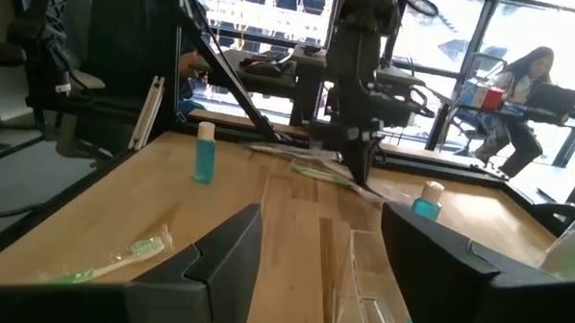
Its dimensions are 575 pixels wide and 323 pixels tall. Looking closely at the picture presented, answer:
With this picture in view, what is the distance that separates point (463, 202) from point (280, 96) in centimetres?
66.2

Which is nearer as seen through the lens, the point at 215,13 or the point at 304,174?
the point at 304,174

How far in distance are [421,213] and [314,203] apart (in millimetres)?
155

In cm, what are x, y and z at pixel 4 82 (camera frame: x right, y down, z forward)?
(-197.2, -55.3, 221.4)

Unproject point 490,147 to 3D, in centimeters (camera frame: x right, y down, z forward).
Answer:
(185.6, -12.7, 276.2)

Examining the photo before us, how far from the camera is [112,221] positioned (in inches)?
14.50

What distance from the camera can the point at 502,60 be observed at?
10.320 feet

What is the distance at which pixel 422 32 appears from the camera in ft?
10.535

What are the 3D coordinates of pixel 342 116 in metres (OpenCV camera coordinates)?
(0.078, -0.063, 0.437)

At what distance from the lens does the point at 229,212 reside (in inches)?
16.62

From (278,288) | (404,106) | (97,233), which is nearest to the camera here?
(278,288)

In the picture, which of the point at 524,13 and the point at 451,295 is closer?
the point at 451,295

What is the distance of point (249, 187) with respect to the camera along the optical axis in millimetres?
491

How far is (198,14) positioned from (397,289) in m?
0.564

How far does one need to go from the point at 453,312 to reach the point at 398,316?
0.923ft

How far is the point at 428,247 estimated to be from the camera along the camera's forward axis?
0.075 metres

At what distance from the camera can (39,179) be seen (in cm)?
177.5

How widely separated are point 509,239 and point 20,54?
0.909 meters

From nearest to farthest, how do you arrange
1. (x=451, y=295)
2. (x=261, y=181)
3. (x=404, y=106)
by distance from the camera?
1. (x=451, y=295)
2. (x=404, y=106)
3. (x=261, y=181)

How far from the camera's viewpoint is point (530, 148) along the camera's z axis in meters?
2.656

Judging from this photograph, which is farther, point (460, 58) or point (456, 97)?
point (460, 58)

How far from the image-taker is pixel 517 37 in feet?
10.254

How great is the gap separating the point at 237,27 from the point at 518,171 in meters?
3.111
